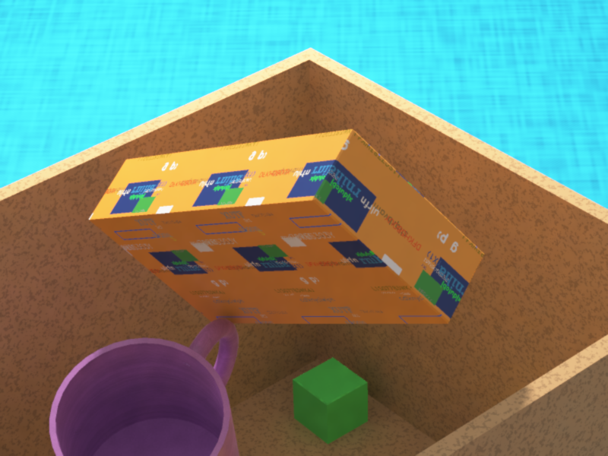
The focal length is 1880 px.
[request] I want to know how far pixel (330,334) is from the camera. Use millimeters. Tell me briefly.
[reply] Around 1163 millimetres.
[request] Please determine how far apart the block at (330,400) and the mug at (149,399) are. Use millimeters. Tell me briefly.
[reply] ~161 millimetres
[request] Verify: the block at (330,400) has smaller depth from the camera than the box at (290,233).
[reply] No
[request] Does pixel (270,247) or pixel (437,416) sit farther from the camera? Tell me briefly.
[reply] That's pixel (437,416).
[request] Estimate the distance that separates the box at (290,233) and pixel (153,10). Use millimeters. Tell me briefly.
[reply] 781 millimetres
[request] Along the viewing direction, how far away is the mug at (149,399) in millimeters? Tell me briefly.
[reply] The mug at (149,399) sits about 976 millimetres away.
